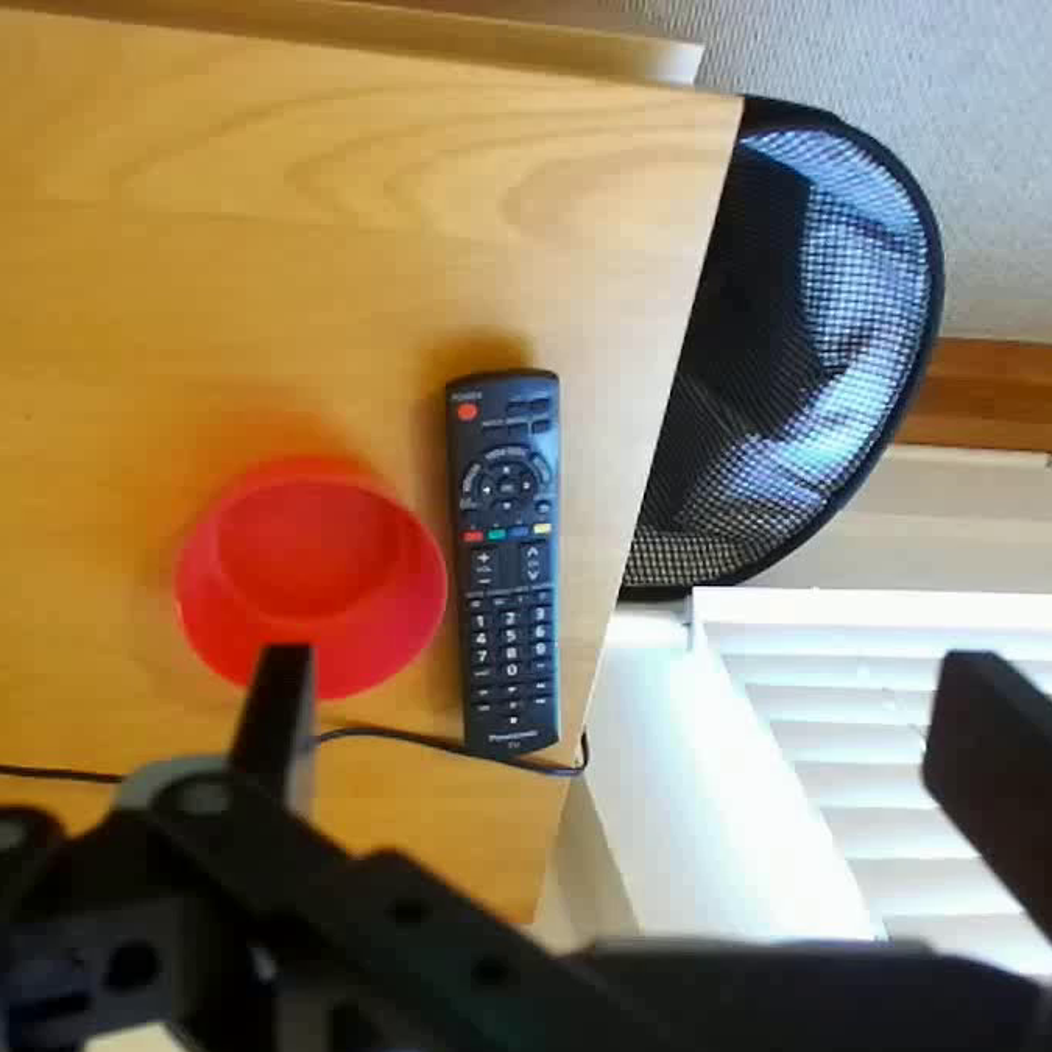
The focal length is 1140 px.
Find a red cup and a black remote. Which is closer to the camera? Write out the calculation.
Red cup: pixel (309, 566), depth ~ 54.6 cm
Black remote: pixel (502, 407), depth ~ 48.9 cm
Depths: 48.9 < 54.6
Closer to the camera: black remote
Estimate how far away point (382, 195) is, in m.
0.456
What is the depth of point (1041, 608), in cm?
92.4
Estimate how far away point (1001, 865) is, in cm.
14.0
